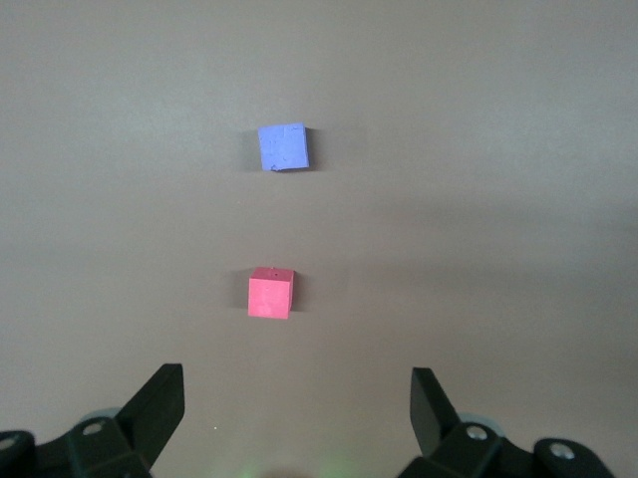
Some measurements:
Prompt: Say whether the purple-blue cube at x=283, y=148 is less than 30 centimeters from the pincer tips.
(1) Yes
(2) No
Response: 2

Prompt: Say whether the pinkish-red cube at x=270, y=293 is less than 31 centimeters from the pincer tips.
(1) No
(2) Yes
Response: 1

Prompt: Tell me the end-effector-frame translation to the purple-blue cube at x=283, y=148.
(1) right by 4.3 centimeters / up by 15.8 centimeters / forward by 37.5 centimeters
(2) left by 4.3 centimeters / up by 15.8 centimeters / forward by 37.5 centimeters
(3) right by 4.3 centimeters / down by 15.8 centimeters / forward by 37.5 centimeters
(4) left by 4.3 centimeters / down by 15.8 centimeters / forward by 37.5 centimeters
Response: 2

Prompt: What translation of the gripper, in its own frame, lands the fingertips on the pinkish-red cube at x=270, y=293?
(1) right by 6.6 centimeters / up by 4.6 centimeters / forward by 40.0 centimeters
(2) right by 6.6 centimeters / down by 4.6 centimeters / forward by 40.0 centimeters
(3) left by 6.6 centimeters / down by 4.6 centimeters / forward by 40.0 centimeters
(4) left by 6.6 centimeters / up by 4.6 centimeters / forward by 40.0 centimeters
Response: 3

